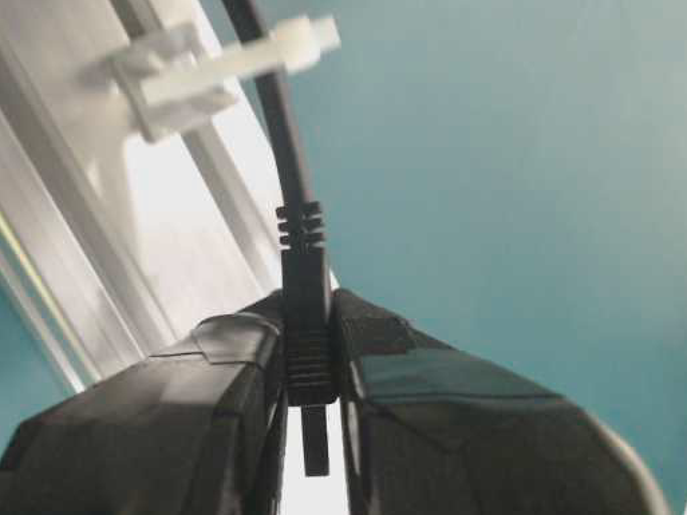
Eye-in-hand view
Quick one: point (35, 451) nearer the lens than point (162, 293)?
Yep.
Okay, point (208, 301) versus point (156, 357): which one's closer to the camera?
point (156, 357)
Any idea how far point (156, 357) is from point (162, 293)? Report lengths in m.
0.056
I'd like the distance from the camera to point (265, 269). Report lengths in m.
0.184
